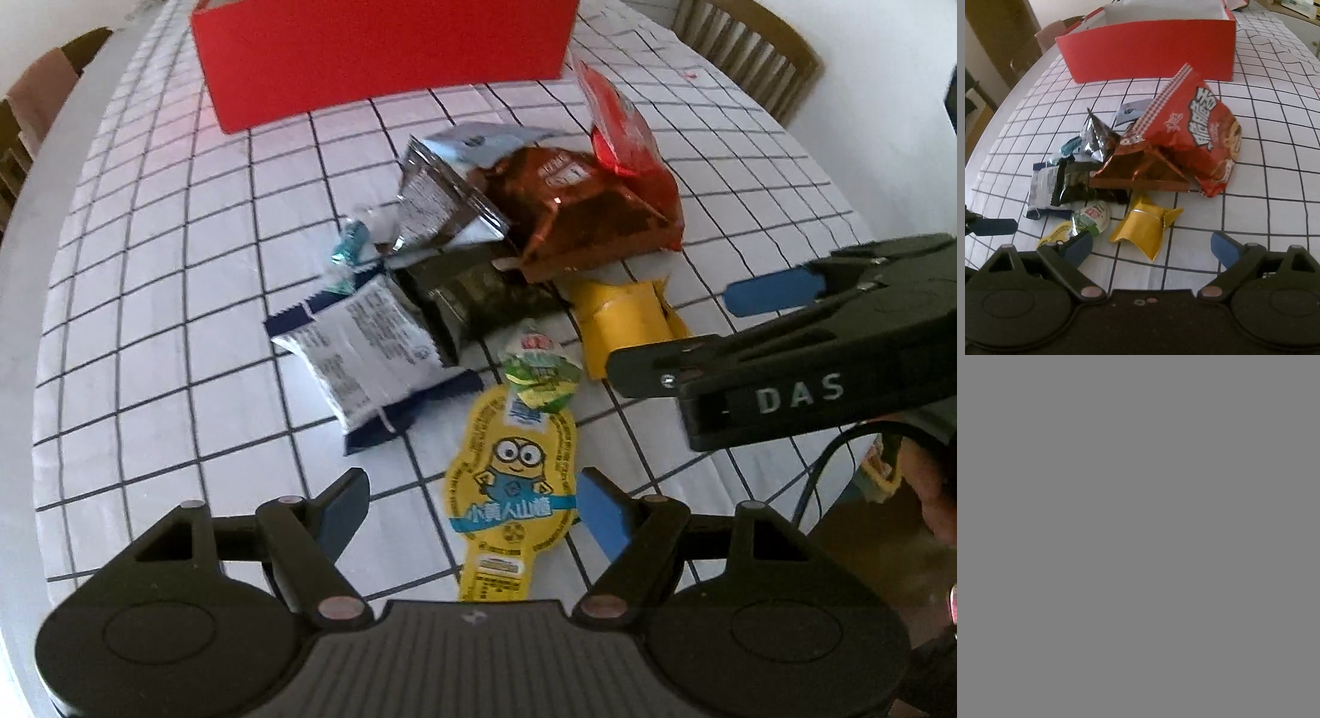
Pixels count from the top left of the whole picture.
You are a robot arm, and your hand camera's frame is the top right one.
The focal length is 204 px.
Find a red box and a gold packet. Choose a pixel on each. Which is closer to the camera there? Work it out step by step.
Red box: at (1151, 52), depth: about 25.2 cm
Gold packet: at (1146, 229), depth: about 16.8 cm
Comparison: 16.8 < 25.2
Closer: gold packet
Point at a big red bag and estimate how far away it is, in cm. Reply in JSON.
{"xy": [1200, 128], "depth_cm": 16.8}
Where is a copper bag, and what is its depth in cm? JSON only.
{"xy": [1140, 169], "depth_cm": 17.1}
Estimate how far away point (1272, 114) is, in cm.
23.3
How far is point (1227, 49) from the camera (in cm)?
22.2
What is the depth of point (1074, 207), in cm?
21.0
